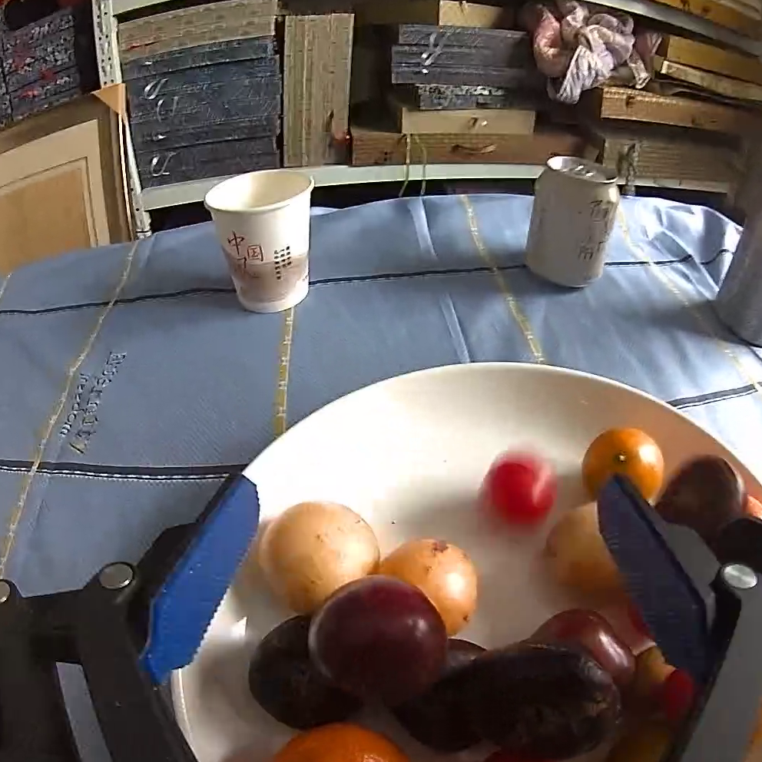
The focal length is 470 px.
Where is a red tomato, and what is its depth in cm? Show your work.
Pixel: (521, 484)
Edge pixels: (520, 453), (520, 525)
Size in the image = 525 - 453 = 72 px
Real size ≈ 3.0 cm
Depth = focal length × real size / size in the image = 470 × 3.0 / 72 = 19.6 cm
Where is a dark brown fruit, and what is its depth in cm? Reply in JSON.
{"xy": [547, 702], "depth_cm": 9.9}
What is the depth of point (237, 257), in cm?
28.7
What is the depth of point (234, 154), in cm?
103.8
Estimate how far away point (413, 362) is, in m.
0.288
